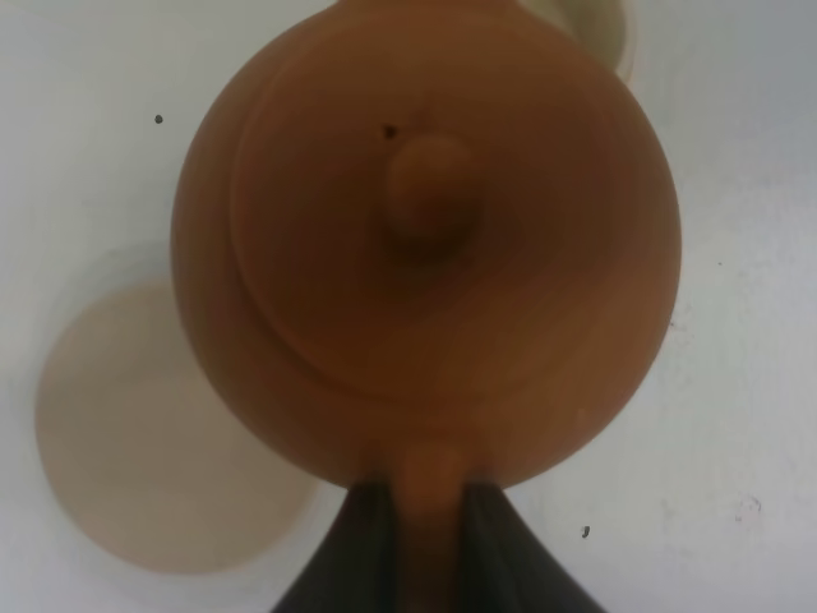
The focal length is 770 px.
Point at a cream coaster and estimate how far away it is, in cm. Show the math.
Pixel: (155, 436)
Endpoints: (67, 330), (240, 562)
Apparent size = √((240 − 67)² + (562 − 330)²) = 289 px
True size ≈ 10.6 cm
Distance = focal length × true size / apparent size = 770 × 10.6 / 289 = 28.2 cm
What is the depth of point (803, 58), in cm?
24.4
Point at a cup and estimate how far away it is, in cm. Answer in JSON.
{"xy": [594, 19], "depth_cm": 24.9}
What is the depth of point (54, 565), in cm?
29.7
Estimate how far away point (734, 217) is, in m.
0.251
